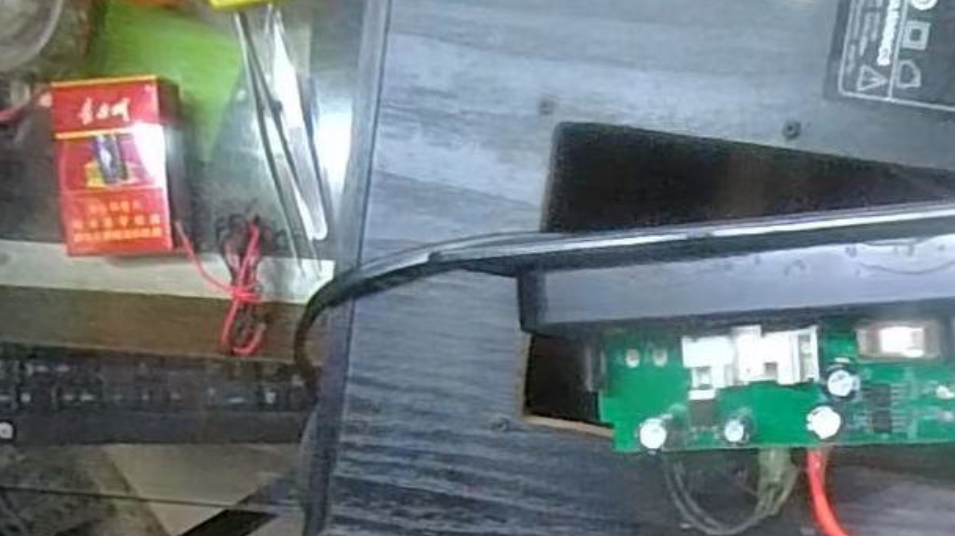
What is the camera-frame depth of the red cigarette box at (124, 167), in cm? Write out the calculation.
Edges: (116, 77), (116, 257)
Actual size parallel to the image plane ≈ 9.0 cm
Size in pixels = 257 − 77 = 180 px
Focal length ≈ 960 px
Distance from the camera = focal length × actual size / size in pixels = 960 × 9.0 / 180 = 48.0 cm
